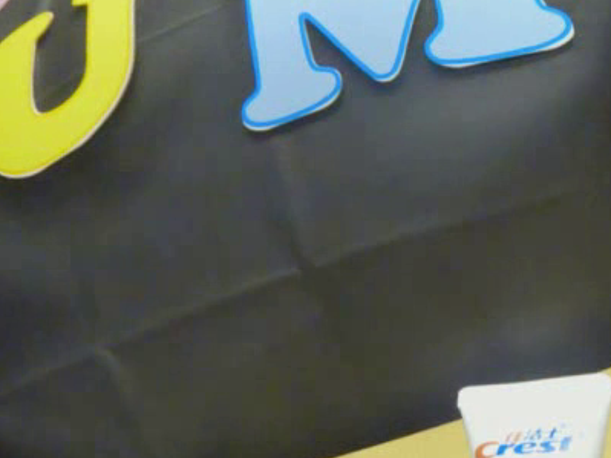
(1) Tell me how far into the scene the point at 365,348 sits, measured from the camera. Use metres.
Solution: Approx. 0.542 metres
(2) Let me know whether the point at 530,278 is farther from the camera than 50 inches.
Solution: Nope
